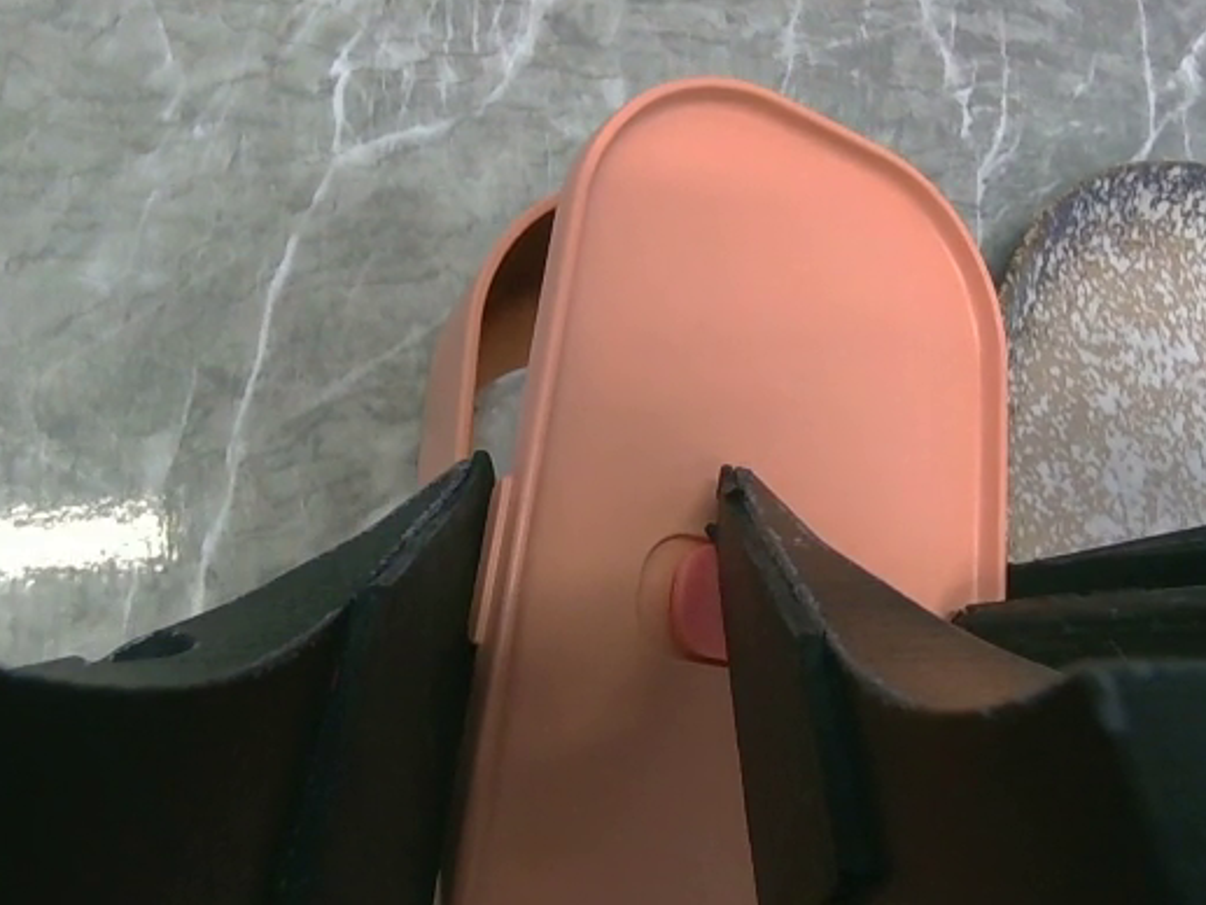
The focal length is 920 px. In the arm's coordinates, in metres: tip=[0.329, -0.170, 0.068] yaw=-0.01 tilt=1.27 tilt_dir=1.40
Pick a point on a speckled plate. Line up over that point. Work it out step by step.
Speckled plate: at (1197, 339)
Where the gripper would land: (602, 482)
Error right in the image ≈ 0.239 m
Error up in the image ≈ 0.085 m
Image right, in the arm's axes = (cos(yaw), sin(yaw)) = (cos(-0.01), sin(-0.01)) = (1.000, -0.010)
Image up, in the arm's axes = (-sin(yaw), cos(yaw)) = (0.010, 1.000)
Move = error right × image right + error up × image up = 0.239 × (1.000, -0.010) + 0.085 × (0.010, 1.000) = (0.240, 0.083) m
New position = tip + move = (0.329, -0.170) + (0.240, 0.083) = (0.569, -0.087) m
Distance to move = √(0.240² + 0.083²) = 0.254 m
Lined up to begin with (within 0.02 m)? 0.254 ≥ 0.02, so no
